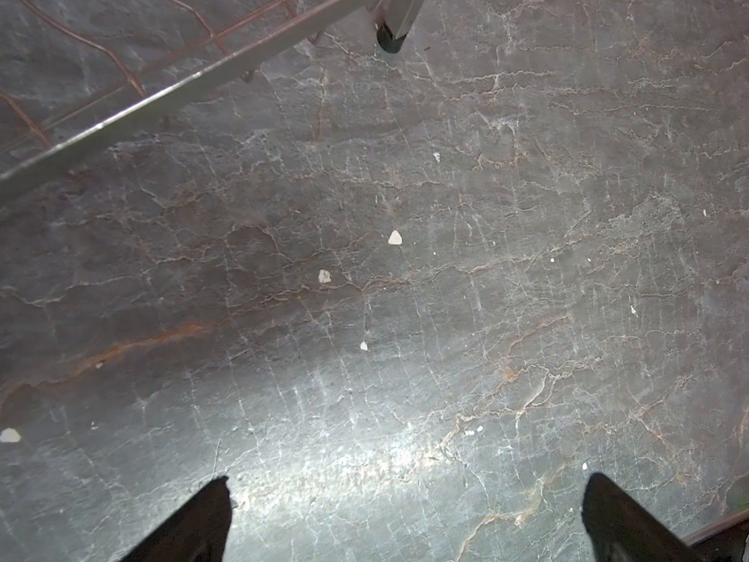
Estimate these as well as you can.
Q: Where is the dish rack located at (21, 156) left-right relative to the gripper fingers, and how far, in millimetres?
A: left 162
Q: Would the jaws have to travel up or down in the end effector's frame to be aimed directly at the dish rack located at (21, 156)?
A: up
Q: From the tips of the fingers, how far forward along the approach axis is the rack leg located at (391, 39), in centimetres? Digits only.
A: 19.4
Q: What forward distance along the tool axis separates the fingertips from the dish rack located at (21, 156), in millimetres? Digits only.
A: 101
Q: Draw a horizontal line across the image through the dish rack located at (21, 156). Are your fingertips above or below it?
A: below
